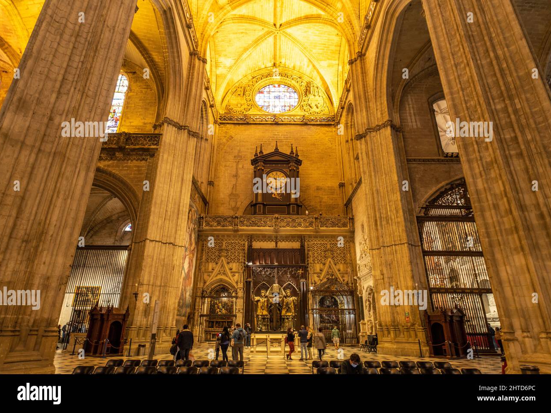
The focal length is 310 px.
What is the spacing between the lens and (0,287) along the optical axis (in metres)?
4.86

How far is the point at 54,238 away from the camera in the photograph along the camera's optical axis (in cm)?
577

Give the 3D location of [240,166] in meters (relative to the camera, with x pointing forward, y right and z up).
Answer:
(22.80, -2.57, 2.98)

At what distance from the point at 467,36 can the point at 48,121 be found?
30.1 feet

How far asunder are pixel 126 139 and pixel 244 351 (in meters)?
10.5

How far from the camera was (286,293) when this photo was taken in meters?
17.1

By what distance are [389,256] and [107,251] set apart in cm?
1464

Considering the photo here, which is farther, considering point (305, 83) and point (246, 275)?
point (305, 83)

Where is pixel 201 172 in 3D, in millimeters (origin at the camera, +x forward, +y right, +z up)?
(19278, -4660, 2136)

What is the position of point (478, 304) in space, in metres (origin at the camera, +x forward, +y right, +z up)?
(12.18, 8.05, -3.90)

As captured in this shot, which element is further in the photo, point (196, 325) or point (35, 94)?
point (196, 325)

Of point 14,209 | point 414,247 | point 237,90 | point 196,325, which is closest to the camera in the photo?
point 14,209

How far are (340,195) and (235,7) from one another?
44.7 feet

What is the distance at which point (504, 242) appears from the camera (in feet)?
19.7

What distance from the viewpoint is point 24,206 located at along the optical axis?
5348mm

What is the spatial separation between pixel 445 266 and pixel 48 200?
13.3 m

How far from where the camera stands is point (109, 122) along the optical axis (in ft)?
53.2

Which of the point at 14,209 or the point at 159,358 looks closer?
the point at 14,209

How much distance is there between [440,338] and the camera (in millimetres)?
10688

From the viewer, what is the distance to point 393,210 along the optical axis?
1250 centimetres

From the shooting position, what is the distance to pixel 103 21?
7.35 metres

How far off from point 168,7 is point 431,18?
1060 cm

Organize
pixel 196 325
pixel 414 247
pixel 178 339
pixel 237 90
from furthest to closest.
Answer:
pixel 237 90 → pixel 196 325 → pixel 414 247 → pixel 178 339
